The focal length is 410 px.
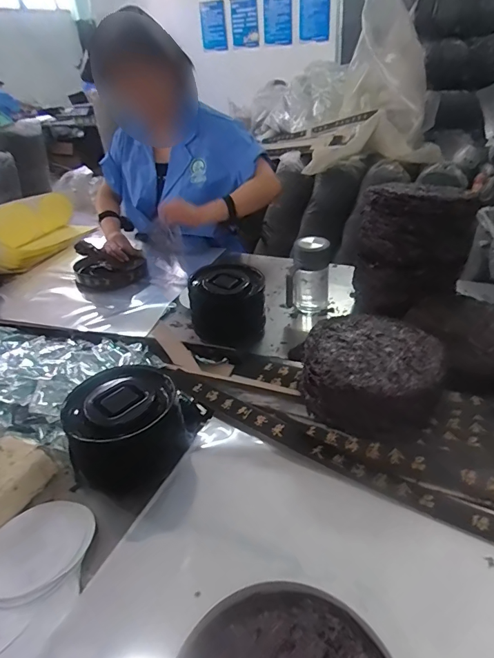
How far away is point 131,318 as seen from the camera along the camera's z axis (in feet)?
3.33

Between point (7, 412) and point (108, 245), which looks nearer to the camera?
point (7, 412)

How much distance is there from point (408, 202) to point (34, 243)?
4.401 feet

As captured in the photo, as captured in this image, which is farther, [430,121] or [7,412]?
[430,121]

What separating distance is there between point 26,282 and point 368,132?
1573 millimetres

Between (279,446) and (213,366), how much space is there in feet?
0.68

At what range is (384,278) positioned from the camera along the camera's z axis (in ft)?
2.81

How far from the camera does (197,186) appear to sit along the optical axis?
4.063 ft

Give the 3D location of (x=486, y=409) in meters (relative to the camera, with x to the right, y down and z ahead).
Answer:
(0.371, 0.124, 0.635)

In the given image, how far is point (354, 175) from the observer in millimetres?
1872

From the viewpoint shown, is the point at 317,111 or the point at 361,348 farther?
the point at 317,111

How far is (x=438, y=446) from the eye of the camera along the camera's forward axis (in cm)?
58.2

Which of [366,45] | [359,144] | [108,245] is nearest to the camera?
[108,245]

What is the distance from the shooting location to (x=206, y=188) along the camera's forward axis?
123.7cm

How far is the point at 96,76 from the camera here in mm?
1237

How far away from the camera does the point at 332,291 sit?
1033 mm

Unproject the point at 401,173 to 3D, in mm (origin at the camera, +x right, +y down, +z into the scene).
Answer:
(671, -674, 1777)

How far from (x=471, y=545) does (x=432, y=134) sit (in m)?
2.36

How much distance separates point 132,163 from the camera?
53.00 inches

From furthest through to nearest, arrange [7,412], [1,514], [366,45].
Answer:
[366,45] > [7,412] > [1,514]

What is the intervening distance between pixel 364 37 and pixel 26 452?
2.48m

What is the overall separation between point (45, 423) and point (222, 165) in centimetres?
91.3

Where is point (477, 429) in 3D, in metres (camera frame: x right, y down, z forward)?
(0.337, 0.147, 0.600)
